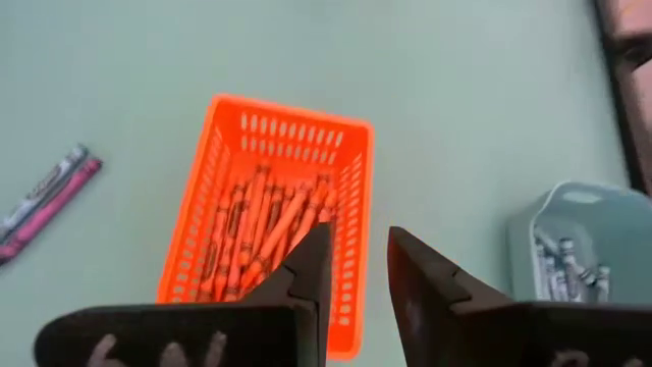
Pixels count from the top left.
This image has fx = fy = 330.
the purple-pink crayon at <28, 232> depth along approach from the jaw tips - 10 cm
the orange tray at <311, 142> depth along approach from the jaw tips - 15 cm
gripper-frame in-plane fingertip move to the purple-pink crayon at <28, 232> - Left: 21 cm, down: 5 cm
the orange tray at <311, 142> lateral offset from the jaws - Left: 3 cm
